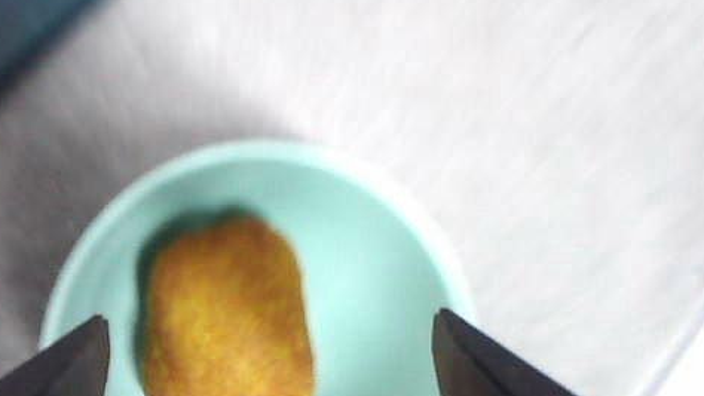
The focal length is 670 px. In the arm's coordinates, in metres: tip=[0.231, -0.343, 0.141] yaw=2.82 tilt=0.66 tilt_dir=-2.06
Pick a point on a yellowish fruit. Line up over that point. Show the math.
Yellowish fruit: pixel (227, 331)
Spot straight below the gripper: (246, 346)
Offset right in the image: about -0.006 m
Offset up in the image: about 0.004 m
Image right, in the arm's axes = (cos(yaw), sin(yaw)) = (cos(2.82), sin(2.82)) = (-0.949, 0.316)
Image up, in the arm's axes = (-sin(yaw), cos(yaw)) = (-0.316, -0.949)
Move = offset right * image right + offset up * image up = -0.006 * (-0.949, 0.316) + 0.004 * (-0.316, -0.949) = (0.004, -0.006) m
Target = tip + move = (0.231, -0.343) + (0.004, -0.006) = (0.235, -0.349) m
Distance to move = sqrt(0.004^2 + (-0.006)^2) = 0.007 m
Lined up already (within 0.02 m)? 0.007 < 0.02, so yes
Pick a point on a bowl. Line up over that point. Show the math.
Bowl: pixel (382, 198)
Spot straight below the gripper: (246, 346)
Offset right in the image: about 0.041 m
Offset up in the image: about 0.044 m
Image right, in the arm's axes = (cos(yaw), sin(yaw)) = (cos(2.82), sin(2.82)) = (-0.949, 0.316)
Image up, in the arm's axes = (-sin(yaw), cos(yaw)) = (-0.316, -0.949)
Move = offset right * image right + offset up * image up = 0.041 * (-0.949, 0.316) + 0.044 * (-0.316, -0.949) = (-0.053, -0.029) m
Target = tip + move = (0.231, -0.343) + (-0.053, -0.029) = (0.178, -0.372) m
Distance to move = sqrt((-0.053)^2 + (-0.029)^2) = 0.060 m
Lined up already (within 0.02 m)? 0.060 >= 0.02, so no
